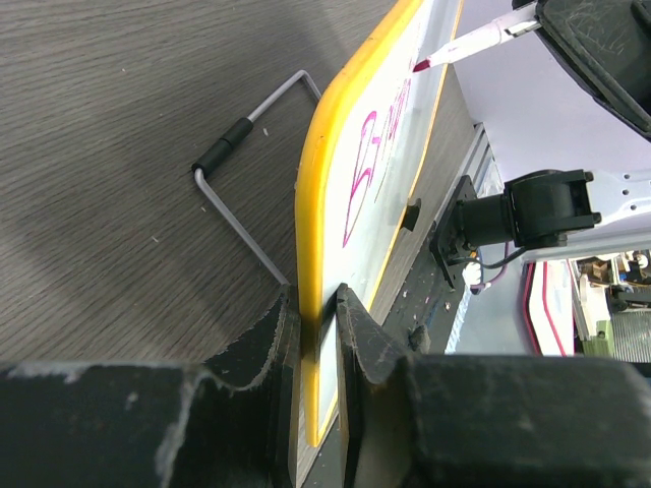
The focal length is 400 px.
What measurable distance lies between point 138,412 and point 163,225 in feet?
0.61

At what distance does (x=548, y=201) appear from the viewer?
0.43m

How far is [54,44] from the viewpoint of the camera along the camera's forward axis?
6.92 inches

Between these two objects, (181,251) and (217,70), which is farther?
(217,70)

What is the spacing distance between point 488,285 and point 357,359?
552mm

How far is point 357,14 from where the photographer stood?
0.42 metres

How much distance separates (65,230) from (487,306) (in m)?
0.56

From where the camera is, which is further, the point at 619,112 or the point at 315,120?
the point at 619,112

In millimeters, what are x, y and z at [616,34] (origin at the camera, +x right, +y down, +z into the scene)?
(118, -86, 161)

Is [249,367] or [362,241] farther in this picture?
[362,241]

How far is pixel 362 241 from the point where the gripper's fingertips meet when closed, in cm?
3.6

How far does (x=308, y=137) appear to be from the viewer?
0.09m

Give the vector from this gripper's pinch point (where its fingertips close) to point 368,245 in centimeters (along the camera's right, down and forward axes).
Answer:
(2.4, -1.9, 4.7)

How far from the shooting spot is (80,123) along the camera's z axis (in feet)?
0.59

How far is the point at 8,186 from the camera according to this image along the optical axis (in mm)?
154

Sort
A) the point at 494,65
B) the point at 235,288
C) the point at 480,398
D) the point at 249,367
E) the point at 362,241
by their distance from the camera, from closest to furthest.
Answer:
the point at 480,398
the point at 249,367
the point at 362,241
the point at 235,288
the point at 494,65

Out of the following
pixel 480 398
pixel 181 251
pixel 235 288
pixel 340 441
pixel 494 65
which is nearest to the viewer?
pixel 480 398

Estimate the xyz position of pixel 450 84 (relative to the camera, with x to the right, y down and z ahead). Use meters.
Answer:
(0.202, -0.264, 0.649)

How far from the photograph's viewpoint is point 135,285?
0.19 meters

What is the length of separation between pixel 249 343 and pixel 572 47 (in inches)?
6.82

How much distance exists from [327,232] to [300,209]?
12 millimetres

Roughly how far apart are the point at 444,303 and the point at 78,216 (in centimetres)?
38.7

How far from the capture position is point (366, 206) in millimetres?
158

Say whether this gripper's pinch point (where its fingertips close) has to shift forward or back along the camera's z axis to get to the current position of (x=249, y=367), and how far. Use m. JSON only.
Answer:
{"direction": "back", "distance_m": 0.075}

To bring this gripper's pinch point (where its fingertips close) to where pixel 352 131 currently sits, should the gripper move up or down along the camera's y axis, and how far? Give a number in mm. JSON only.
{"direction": "up", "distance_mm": 47}

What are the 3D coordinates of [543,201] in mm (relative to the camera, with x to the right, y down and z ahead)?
(240, -49, 438)

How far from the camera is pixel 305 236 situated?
10.1 cm
